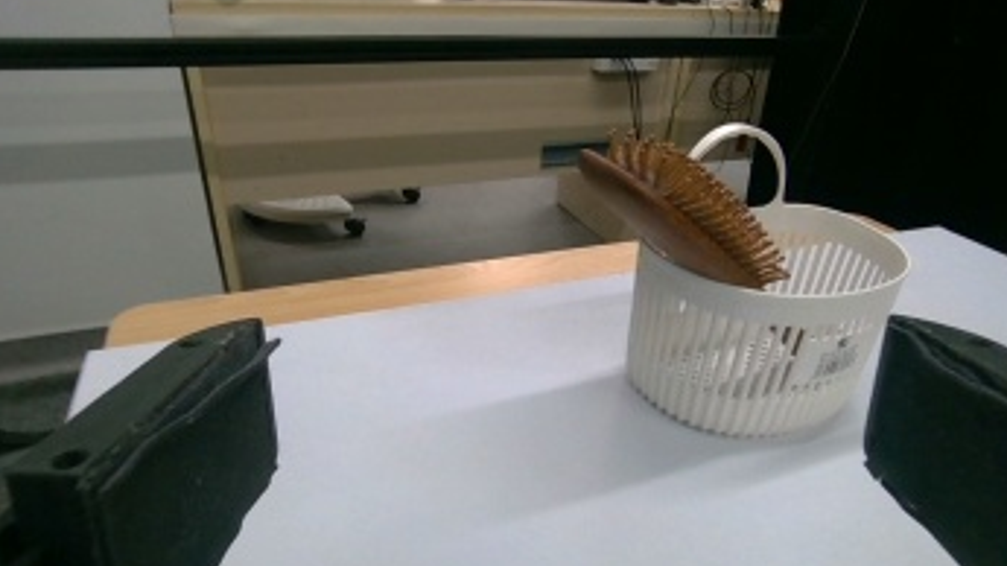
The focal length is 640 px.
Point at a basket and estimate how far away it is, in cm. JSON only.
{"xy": [745, 354], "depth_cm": 34.0}
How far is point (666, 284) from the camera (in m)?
0.350
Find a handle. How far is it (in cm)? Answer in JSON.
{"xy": [728, 132], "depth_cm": 38.1}
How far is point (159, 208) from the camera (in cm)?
134.2
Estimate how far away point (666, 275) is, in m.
0.348
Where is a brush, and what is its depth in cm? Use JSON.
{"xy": [678, 205], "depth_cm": 29.8}
